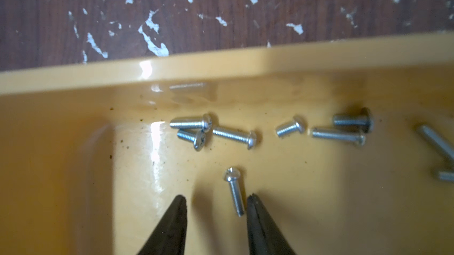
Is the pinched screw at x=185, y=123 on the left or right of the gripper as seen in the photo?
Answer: left
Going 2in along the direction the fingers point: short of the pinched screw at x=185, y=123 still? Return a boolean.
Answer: False
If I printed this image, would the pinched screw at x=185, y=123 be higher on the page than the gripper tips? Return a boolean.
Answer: True
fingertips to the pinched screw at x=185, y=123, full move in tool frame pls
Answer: Left by 0.6in, then up by 1.4in, then forward by 0.9in
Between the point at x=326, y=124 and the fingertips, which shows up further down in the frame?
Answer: The fingertips
